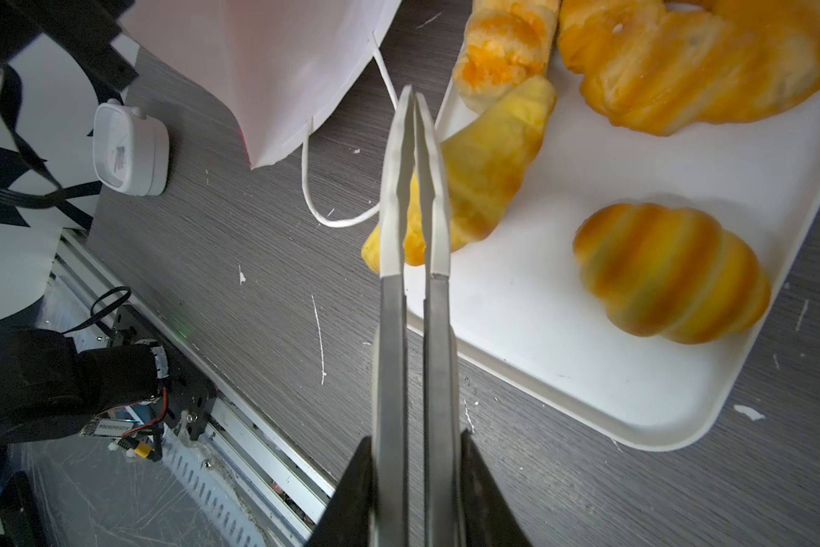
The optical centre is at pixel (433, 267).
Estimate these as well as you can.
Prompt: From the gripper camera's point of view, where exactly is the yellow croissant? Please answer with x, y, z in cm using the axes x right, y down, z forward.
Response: (3.9, -5.3, 16.9)

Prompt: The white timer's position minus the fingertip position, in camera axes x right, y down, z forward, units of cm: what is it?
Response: (-32.2, -18.8, 25.1)

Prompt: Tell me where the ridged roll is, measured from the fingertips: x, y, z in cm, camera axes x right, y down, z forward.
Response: (12.4, -5.3, 5.2)

